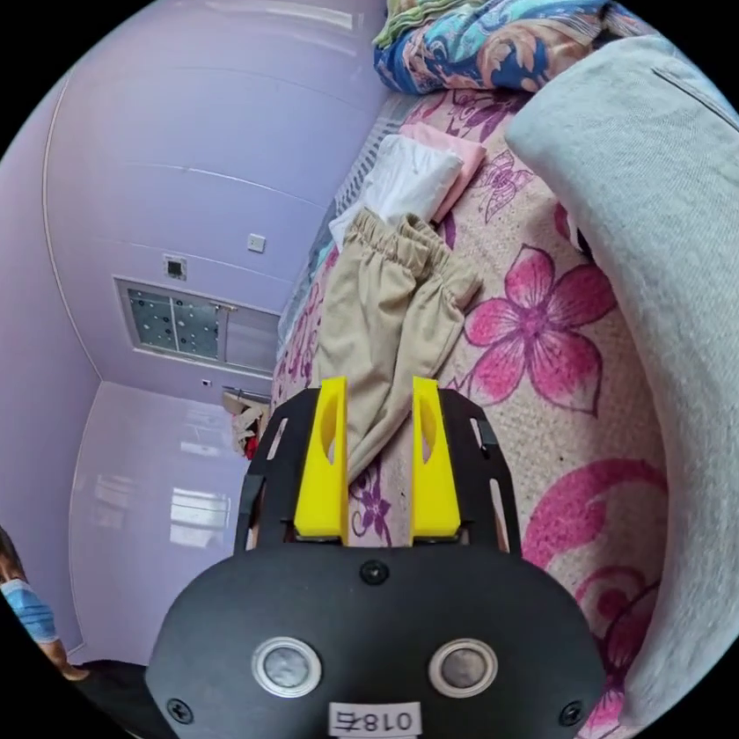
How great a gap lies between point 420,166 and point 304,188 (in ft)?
3.77

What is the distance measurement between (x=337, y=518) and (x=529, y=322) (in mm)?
169

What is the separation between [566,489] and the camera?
100mm

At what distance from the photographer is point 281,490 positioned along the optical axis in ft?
0.22

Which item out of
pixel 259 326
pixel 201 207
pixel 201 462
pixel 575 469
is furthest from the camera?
pixel 201 462

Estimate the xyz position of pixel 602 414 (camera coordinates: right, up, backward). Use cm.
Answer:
(12.5, -2.3, -9.6)

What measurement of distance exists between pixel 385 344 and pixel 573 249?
0.19m

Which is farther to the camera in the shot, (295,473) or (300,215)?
(300,215)

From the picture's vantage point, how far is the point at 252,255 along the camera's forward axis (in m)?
1.40

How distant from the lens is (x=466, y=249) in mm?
231

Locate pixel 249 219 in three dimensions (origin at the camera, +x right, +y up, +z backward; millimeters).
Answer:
(-700, 871, -1205)

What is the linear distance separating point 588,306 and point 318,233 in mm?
1413

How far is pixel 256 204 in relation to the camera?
3.739 ft

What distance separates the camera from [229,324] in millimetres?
1854

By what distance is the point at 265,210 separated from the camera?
1178 mm

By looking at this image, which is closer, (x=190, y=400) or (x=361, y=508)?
(x=361, y=508)

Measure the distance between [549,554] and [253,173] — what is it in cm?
161.6

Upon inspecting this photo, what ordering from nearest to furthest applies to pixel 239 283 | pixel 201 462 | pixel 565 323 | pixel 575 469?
pixel 575 469 → pixel 565 323 → pixel 239 283 → pixel 201 462

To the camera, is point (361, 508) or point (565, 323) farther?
point (361, 508)

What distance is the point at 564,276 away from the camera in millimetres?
131

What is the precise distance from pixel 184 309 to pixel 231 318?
0.42 m

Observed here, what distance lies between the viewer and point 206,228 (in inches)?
46.45

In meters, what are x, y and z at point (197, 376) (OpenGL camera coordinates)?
(-1.849, -0.049, -2.310)
